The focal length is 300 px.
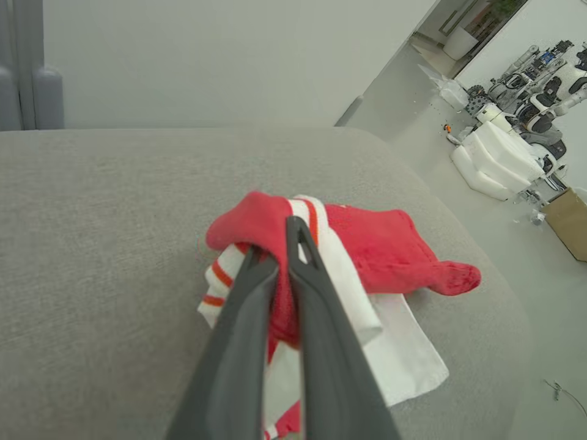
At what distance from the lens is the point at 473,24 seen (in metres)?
3.766

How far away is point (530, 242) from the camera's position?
1.728 metres

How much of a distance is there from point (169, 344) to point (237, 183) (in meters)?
0.178

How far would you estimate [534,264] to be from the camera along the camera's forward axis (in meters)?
1.587

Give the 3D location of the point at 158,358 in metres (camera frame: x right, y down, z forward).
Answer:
(-0.087, 0.090, 0.188)

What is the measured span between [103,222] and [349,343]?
223mm

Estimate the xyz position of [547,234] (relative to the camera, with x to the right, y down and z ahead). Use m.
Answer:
(1.587, 0.090, 1.927)

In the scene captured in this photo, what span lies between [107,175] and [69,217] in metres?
0.054

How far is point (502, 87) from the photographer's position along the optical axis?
8.866 ft

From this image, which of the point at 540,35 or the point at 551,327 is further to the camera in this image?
the point at 540,35

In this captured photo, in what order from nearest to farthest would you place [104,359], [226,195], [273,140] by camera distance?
[104,359] → [226,195] → [273,140]

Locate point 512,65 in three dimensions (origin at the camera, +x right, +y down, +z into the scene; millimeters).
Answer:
(2018, -1428, 2759)

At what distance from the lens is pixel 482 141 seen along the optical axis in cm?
170.4

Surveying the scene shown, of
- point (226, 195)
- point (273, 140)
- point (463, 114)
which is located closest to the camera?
point (226, 195)

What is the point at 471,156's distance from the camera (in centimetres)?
175.8

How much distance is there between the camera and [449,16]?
154.06 inches

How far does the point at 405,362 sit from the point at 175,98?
65.0cm

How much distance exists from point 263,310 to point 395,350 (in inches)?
10.88

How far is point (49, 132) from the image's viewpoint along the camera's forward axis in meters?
0.250

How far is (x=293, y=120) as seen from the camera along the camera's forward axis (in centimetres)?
98.1

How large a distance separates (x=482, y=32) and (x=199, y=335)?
4908mm

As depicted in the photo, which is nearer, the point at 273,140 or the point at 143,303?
the point at 143,303

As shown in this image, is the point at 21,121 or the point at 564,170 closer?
the point at 21,121
